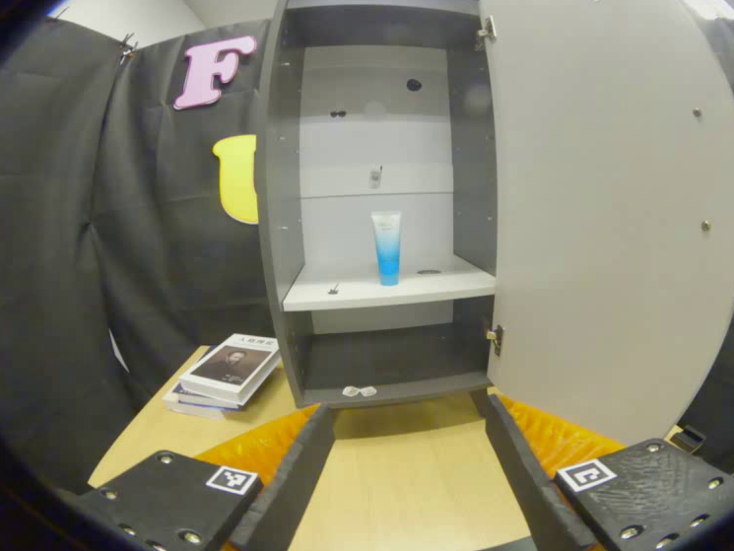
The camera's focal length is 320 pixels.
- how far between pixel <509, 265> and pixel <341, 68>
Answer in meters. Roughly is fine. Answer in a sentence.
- The actual distance between pixel <509, 265> and pixel <341, 68> is close to 0.68 m.
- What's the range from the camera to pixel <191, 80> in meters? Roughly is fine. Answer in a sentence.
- From where the picture was taken, pixel <191, 80> is about 0.78 m away.
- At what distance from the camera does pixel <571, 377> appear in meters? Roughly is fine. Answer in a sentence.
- The distance between the camera and pixel <571, 377> comes out to 0.31 m.
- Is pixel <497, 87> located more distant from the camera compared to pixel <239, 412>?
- no
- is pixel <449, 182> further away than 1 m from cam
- no
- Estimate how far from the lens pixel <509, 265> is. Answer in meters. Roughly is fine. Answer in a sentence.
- Pixel <509, 265> lies at roughly 0.45 m from the camera.
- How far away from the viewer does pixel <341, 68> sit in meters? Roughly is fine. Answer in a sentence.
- Measured from the camera, pixel <341, 68> is 0.64 m away.
